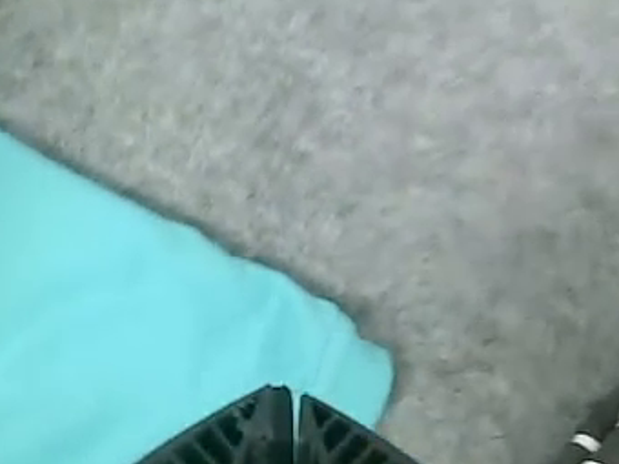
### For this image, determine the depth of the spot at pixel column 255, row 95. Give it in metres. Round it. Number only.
0.33

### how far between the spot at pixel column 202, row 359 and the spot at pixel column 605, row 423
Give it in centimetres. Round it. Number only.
16

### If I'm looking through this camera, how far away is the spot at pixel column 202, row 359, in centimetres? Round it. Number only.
31

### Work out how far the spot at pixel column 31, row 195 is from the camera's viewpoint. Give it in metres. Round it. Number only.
0.31

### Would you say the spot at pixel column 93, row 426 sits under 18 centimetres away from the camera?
No

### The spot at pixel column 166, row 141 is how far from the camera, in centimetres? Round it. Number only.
32

